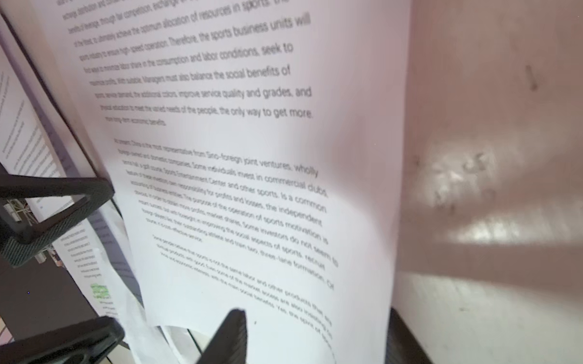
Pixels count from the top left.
**Range to the surface at (126, 275), in inches?**
12.1in

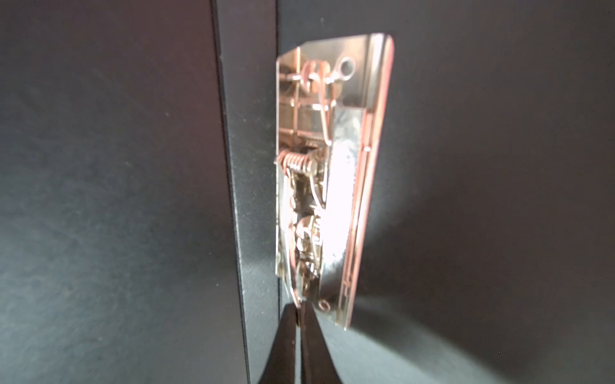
**Range to the surface at (502, 317), in inches?**
2.5in

